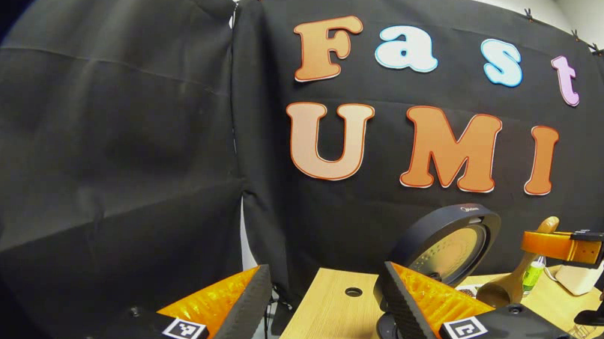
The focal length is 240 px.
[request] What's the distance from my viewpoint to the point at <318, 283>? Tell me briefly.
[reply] I'd estimate 0.733 m.
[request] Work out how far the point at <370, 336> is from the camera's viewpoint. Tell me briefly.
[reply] Approximately 0.441 m.
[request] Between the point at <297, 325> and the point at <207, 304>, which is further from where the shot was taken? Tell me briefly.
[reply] The point at <297, 325> is farther.
